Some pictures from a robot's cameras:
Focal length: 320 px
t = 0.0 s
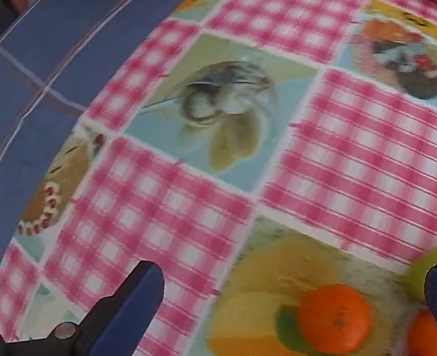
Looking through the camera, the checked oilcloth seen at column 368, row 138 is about 7.9 inches away.
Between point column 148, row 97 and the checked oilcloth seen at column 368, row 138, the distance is 6.9 inches.
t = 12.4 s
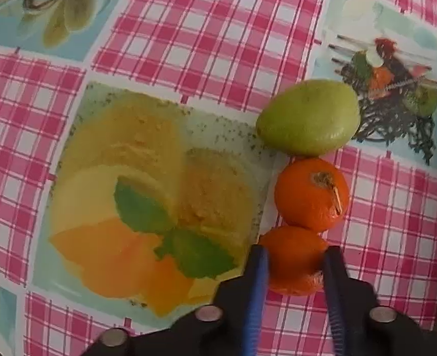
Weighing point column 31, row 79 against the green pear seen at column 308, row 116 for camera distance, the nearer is the green pear seen at column 308, row 116.
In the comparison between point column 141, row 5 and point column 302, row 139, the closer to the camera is point column 302, row 139.
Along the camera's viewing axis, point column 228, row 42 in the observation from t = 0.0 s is 10.1 inches out.
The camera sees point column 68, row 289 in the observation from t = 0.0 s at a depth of 7.8 inches.
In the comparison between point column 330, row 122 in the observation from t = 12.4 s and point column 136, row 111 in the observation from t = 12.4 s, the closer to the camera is point column 330, row 122 in the observation from t = 12.4 s.
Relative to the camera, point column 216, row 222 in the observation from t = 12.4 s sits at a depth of 6.1 inches.
